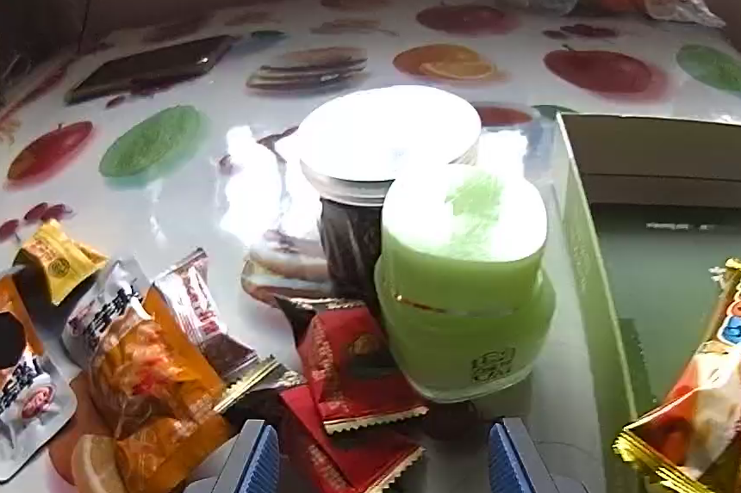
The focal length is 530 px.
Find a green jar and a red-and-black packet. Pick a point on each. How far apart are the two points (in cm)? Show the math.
Green jar: pixel (464, 293), depth ≈ 14.0 cm
Red-and-black packet: pixel (349, 471), depth ≈ 15.2 cm
Offset in the image plane ≈ 6.2 cm
Depth offset = 15.2 - 14.0 = 1.2 cm
Straight-line distance = √(offset in the image plane² + depth offset²) = √(6.2² + 1.2²) = 6.3 cm
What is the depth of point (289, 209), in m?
0.263
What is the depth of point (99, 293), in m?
0.216
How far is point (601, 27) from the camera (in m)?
0.402
